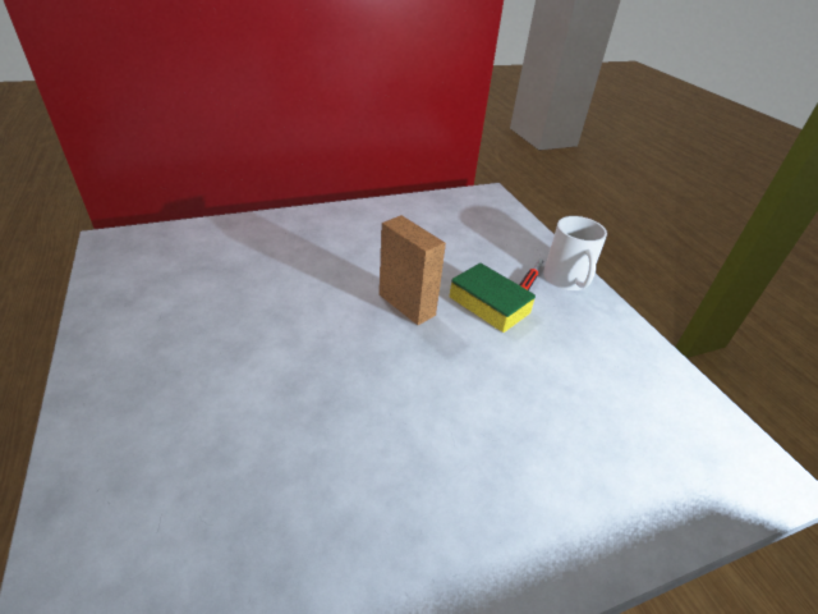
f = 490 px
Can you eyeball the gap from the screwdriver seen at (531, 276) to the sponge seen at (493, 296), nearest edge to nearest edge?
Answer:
about 22 mm
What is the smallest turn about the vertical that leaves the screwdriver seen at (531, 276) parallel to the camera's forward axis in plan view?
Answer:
about 26°
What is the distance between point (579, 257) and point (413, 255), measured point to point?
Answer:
about 287 mm
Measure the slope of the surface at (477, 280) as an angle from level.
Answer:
about 0°
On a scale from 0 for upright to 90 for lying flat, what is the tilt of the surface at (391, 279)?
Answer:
about 0°
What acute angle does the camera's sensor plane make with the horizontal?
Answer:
about 50°
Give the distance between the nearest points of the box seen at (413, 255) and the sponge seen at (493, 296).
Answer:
about 47 mm
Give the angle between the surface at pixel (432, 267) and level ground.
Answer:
about 90°
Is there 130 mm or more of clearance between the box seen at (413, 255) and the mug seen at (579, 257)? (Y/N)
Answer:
Y
